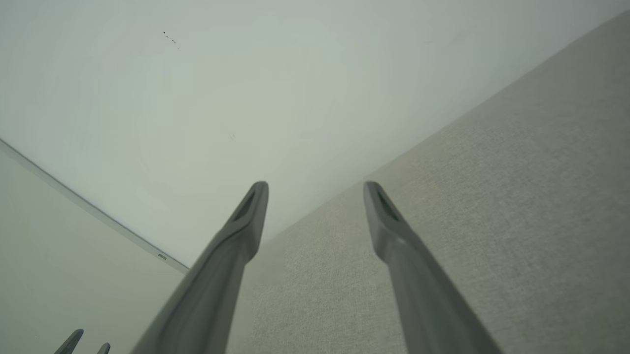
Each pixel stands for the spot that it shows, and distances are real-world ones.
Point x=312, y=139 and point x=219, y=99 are 260 millimetres apart.
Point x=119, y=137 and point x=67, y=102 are 180 millimetres apart.
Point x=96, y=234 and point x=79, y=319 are 301 millimetres apart.
